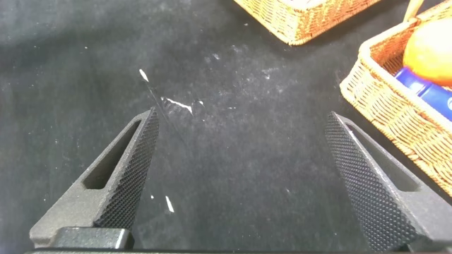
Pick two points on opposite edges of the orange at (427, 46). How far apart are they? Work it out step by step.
Physical size ≈ 6.6 cm
Endpoints: (427, 22), (427, 79)
Size in pixels = 79 − 22 = 57 px
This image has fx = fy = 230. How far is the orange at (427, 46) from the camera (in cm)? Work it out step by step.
Distance from the camera = focal length × physical size / size in pixels = 230 × 6.6 / 57 = 26.6 cm
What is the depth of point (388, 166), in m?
0.091
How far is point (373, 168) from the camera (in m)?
0.089
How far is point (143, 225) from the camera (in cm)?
25.4
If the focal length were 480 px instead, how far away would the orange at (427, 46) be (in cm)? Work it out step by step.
Distance from the camera = focal length × physical size / size in pixels = 480 × 6.6 / 57 = 55.6 cm
